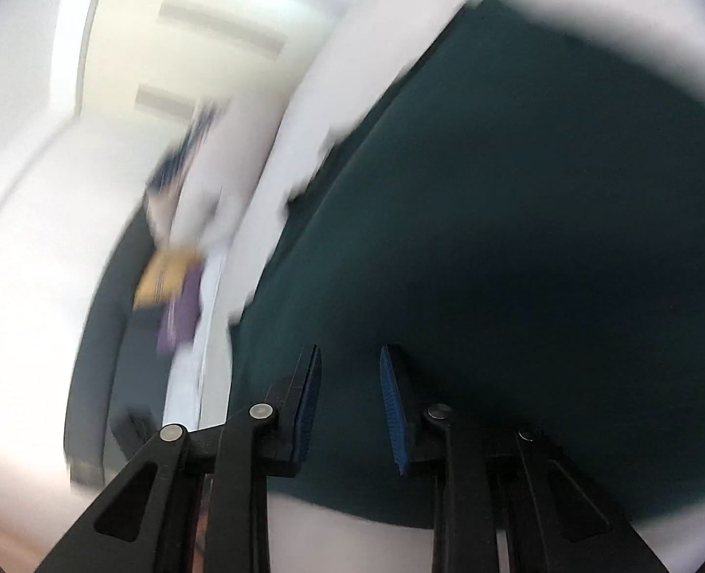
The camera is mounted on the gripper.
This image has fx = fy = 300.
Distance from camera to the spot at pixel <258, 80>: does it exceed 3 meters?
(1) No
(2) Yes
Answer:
(1) No
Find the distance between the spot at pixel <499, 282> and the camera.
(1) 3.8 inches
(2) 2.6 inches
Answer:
(1) 3.8 inches
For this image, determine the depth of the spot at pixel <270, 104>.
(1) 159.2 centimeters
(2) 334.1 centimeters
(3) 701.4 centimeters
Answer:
(1) 159.2 centimeters
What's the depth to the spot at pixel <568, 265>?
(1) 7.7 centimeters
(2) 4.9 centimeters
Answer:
(1) 7.7 centimeters
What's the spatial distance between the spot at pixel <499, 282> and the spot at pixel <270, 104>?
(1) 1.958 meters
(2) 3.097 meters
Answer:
(1) 1.958 meters
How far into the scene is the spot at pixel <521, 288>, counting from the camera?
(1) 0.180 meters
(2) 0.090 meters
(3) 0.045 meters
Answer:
(2) 0.090 meters
